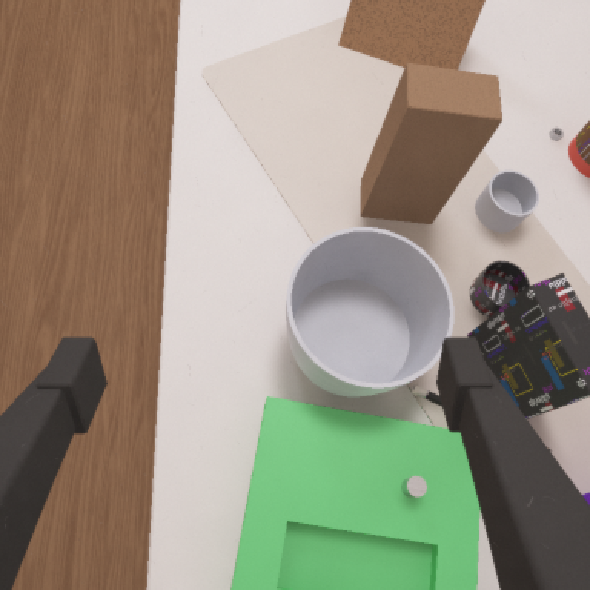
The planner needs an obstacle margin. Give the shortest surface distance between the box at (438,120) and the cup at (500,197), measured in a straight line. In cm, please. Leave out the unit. 4.4
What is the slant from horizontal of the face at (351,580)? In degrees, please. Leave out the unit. 0
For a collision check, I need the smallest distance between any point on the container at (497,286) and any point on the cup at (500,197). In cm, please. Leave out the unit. 4.5
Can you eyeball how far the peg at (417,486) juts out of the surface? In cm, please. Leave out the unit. 1.6
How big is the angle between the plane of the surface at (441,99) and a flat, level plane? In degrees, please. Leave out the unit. 0
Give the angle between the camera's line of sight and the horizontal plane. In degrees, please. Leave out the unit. 68
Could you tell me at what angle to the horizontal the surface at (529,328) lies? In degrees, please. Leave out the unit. 90
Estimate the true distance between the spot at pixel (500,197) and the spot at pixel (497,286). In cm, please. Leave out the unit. 9.6
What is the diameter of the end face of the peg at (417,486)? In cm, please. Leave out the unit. 1.5
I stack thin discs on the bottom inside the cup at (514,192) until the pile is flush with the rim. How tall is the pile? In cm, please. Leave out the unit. 2.8
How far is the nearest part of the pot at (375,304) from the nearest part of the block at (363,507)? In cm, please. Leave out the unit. 1.2
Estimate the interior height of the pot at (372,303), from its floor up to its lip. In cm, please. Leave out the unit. 7.5
